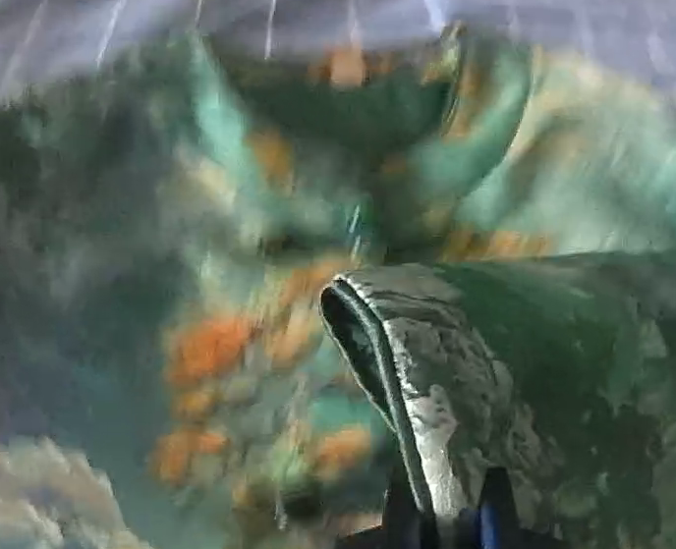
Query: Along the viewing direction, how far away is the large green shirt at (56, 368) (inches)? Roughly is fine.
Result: 7 inches
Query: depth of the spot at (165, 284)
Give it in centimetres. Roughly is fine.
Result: 20 centimetres
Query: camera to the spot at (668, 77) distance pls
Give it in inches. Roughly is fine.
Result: 13 inches
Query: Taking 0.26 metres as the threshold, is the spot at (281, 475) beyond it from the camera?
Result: No
